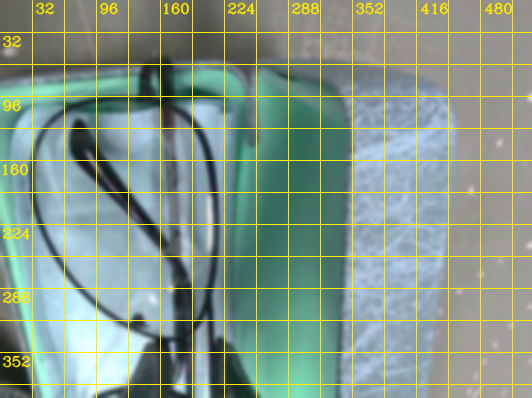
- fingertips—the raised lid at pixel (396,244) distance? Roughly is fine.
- The raised lid at pixel (396,244) is 3 inches away.
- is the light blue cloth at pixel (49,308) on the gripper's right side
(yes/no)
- no
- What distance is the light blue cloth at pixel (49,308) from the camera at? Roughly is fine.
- 6 inches or so.
